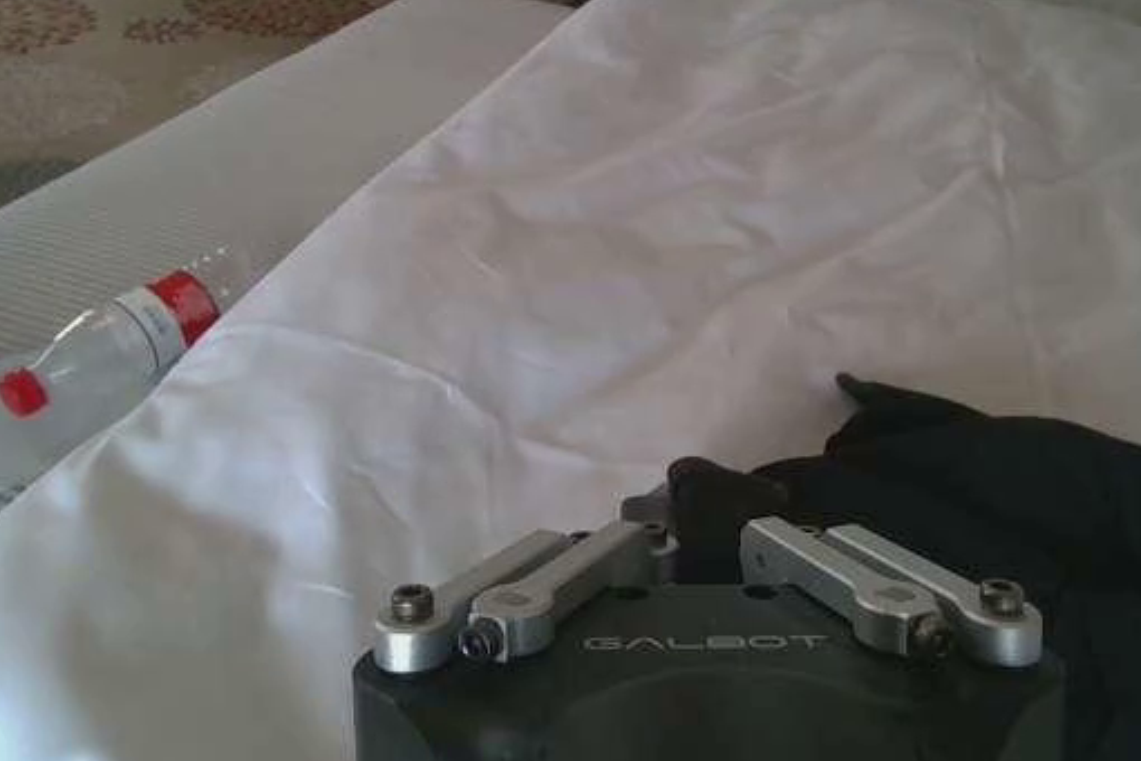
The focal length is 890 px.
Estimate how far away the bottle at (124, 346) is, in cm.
64.5
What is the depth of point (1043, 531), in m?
0.41
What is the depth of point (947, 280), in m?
0.64
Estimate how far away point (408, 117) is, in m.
1.16
